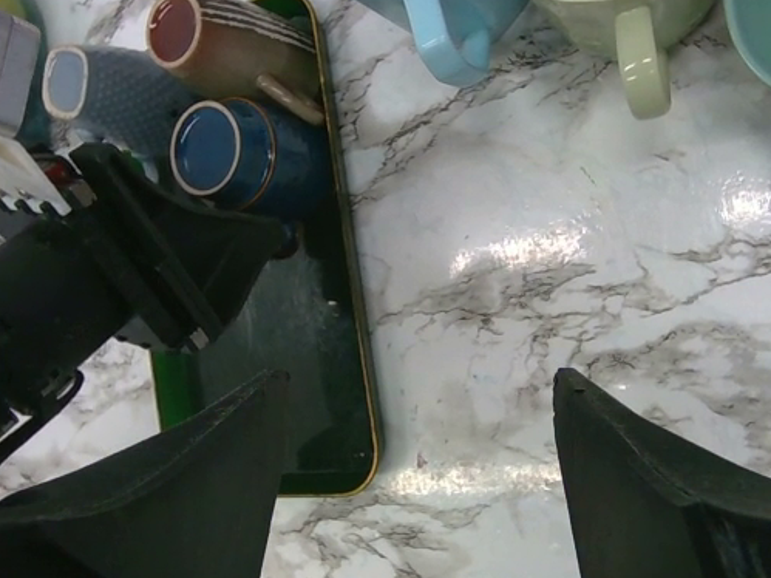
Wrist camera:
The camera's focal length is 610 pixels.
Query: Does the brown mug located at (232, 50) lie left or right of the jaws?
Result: Left, judging by the image.
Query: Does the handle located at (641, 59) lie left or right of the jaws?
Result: Right, judging by the image.
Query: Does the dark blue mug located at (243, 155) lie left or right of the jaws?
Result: Left, judging by the image.
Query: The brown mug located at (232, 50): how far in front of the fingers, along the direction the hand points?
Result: 23.4 cm from the fingertips.
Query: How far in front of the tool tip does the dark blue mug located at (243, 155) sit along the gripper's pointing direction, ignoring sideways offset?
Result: Estimated 18.0 cm.
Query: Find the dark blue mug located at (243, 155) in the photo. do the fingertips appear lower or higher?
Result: The fingertips are lower in the photo.
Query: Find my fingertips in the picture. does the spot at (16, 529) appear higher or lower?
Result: The spot at (16, 529) is lower in the picture.
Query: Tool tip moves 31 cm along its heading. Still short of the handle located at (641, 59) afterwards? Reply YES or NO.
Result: NO
